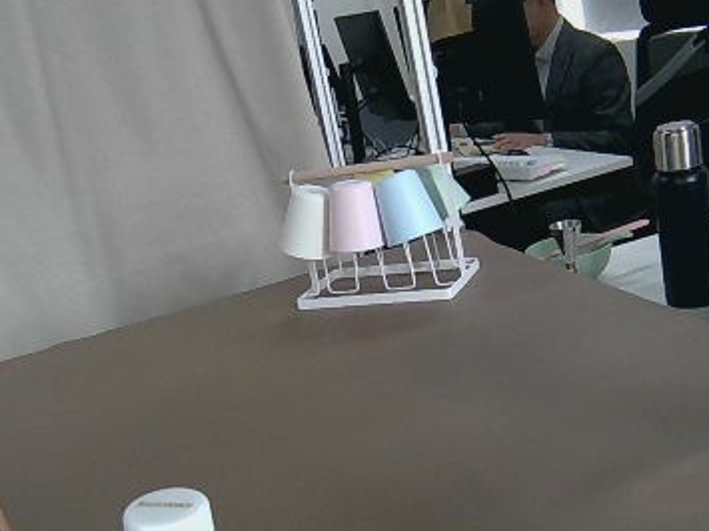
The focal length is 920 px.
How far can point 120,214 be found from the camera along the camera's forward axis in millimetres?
1942

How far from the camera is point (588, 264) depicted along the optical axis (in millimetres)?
1401

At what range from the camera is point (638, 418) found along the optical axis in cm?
76.2

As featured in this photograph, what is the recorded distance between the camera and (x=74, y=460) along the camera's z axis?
92.5cm

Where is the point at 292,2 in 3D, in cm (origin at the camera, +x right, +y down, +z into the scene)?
(-13.1, -55.3, 198.5)

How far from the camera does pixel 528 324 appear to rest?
3.376 feet

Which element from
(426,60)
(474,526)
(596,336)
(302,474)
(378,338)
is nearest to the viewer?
(474,526)

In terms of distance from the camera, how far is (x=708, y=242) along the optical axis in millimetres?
1236

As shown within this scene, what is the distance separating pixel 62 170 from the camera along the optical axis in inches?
74.87

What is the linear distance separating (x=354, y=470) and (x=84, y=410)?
419 millimetres

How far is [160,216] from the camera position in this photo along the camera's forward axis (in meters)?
1.963

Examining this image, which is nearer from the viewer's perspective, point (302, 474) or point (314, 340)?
point (302, 474)

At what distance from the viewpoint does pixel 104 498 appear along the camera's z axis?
2.703 ft

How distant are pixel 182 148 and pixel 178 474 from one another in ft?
3.961

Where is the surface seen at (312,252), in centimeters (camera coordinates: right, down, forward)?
(-5.5, -1.7, 121.9)

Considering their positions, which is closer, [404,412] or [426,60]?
[404,412]

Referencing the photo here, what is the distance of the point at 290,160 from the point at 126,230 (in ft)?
1.237

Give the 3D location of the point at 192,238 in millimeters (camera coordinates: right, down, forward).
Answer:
(-347, -57, 1989)

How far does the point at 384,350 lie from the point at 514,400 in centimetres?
23.2

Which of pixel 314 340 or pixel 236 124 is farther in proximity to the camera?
pixel 236 124

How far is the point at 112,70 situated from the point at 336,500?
4.554 ft

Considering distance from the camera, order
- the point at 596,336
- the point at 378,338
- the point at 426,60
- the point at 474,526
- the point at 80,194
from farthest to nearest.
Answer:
the point at 80,194, the point at 426,60, the point at 378,338, the point at 596,336, the point at 474,526

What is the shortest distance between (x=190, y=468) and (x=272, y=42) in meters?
1.285
